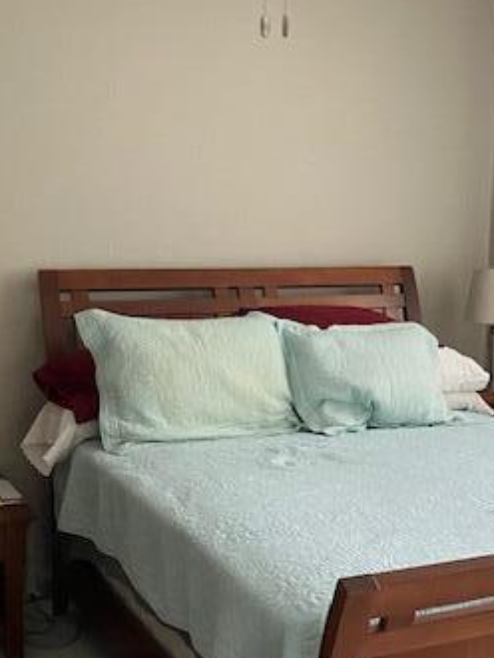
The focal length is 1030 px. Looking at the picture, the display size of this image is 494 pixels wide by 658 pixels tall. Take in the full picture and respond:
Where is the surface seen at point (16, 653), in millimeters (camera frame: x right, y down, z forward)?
(-722, 1020, 3301)

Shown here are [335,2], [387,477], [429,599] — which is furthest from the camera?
[335,2]

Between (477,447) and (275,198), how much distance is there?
143 centimetres

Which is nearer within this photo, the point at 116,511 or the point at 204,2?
the point at 116,511

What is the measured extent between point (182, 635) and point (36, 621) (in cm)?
129

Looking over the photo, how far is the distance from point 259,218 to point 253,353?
86 cm

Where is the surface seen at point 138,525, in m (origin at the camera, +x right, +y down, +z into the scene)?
(-0.29, 0.53, 2.79)

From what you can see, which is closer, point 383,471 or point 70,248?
point 383,471

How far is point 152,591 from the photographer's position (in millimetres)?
2660

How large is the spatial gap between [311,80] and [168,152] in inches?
27.2

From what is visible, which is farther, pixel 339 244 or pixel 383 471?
pixel 339 244

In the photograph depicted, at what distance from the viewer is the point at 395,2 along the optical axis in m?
4.32

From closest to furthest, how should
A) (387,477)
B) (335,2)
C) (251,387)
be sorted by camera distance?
1. (387,477)
2. (251,387)
3. (335,2)

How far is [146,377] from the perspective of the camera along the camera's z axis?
10.9ft

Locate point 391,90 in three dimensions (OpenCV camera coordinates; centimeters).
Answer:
(61, -101, 437)

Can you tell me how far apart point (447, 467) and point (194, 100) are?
1807 millimetres

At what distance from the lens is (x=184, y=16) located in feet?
13.0

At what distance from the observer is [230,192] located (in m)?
4.11

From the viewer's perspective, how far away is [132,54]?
3.90 metres

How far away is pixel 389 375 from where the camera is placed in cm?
352

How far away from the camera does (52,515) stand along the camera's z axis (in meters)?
3.78

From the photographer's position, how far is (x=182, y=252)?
4053 mm

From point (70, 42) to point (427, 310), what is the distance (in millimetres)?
1886
